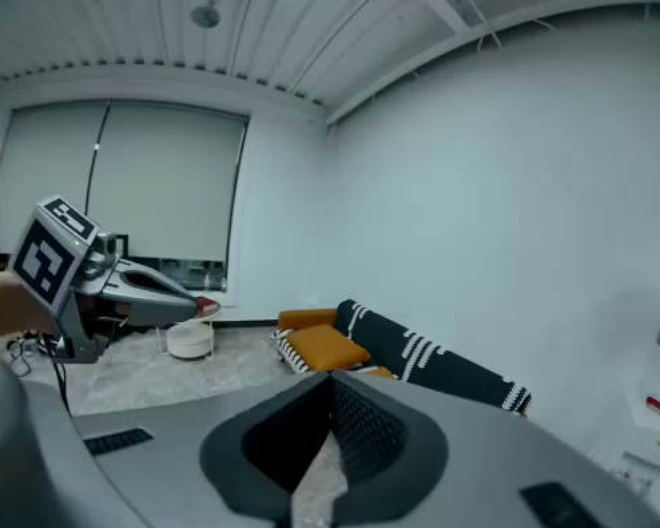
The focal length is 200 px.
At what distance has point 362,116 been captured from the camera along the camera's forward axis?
6.366 feet

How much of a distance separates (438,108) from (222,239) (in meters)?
2.366

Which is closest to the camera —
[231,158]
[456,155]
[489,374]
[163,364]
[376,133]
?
[489,374]

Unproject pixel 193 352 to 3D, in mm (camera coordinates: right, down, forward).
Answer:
(-1163, 743, 1430)

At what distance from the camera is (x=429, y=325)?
1143 mm

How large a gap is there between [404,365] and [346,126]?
2.577 m

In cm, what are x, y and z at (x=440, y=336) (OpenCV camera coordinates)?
(65.4, 42.5, 106.7)

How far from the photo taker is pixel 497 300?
2.692 feet

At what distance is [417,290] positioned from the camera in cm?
125.8

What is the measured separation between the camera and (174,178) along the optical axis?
176.8 centimetres

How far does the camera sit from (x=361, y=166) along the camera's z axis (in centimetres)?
189.9

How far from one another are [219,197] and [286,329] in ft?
5.275

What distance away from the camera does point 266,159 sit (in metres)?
2.101

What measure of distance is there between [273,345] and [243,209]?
4.911 ft

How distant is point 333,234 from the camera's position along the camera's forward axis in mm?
2204

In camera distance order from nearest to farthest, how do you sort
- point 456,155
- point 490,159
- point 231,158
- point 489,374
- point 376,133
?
point 489,374 < point 490,159 < point 456,155 < point 376,133 < point 231,158

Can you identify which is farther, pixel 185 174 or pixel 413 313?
pixel 185 174

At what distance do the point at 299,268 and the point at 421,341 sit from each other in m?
1.662

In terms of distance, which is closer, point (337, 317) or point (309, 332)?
point (309, 332)

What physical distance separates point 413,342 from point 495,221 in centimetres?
84.2

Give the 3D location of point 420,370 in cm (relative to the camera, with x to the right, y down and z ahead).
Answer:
(53.2, 62.7, 104.1)

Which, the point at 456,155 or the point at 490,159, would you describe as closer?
the point at 490,159

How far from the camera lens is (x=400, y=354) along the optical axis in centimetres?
119.2
